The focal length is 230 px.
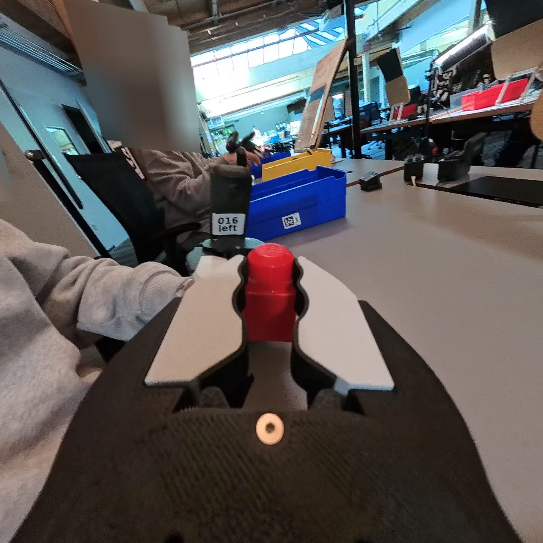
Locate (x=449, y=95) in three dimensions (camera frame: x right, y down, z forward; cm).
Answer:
(169.8, -167.9, 216.9)

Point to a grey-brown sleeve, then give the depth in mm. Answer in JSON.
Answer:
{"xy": [176, 182], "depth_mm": 1054}

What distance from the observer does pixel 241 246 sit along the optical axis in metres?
0.25

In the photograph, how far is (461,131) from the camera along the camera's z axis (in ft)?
5.51

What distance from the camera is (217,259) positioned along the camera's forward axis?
0.732 feet

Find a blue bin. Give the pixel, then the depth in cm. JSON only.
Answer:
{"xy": [296, 200], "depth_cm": 50.6}

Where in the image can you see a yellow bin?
[296,166]

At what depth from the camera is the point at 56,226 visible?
3.17 m

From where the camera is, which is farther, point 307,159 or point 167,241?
point 167,241

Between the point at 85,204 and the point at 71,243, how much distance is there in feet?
2.34

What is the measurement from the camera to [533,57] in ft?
4.15

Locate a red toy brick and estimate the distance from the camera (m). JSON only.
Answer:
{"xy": [270, 299], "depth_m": 0.126}

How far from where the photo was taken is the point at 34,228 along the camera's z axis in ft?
9.57

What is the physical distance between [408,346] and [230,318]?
2.43 inches

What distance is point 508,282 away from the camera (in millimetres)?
261

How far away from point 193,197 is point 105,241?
11.981 ft

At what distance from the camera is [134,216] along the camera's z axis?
1.12 m

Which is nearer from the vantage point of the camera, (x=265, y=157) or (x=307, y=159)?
(x=307, y=159)

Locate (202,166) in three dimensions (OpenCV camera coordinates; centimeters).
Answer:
(-36.5, -55.8, 121.2)

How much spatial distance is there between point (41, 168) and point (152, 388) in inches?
35.30
